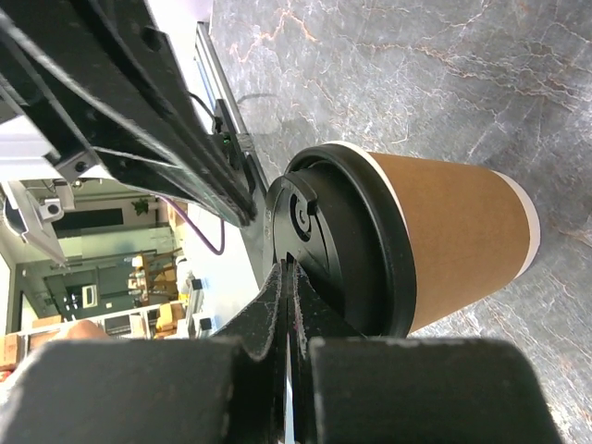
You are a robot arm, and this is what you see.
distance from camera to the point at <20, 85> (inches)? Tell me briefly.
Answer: From where the picture was taken, the point at <20, 85> is about 5.5 inches away.
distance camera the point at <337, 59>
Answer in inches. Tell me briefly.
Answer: Measured from the camera, the point at <337, 59> is 11.4 inches away.
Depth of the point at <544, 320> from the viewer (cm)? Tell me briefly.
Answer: The point at <544, 320> has a depth from the camera of 16.5 centimeters.
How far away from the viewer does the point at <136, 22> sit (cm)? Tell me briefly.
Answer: The distance from the camera to the point at <136, 22> is 13.6 centimeters.
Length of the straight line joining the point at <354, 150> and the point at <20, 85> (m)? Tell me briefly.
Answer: The 3D distance between the point at <354, 150> and the point at <20, 85> comes to 0.131 meters.
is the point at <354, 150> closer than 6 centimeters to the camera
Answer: No.
